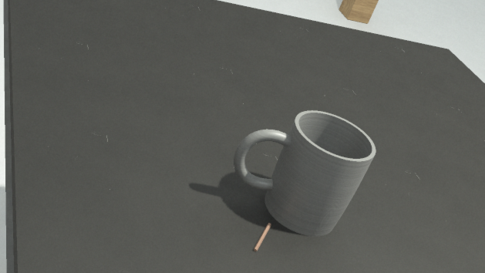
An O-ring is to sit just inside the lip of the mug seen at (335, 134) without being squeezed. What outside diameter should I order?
Approximately 2.6 inches.

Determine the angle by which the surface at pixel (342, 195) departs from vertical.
Approximately 2°.

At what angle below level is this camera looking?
Approximately 29°.

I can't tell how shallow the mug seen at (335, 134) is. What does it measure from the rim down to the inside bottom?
Approximately 3.0 inches.

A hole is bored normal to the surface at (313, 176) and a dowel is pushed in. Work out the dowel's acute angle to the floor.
Approximately 1°.

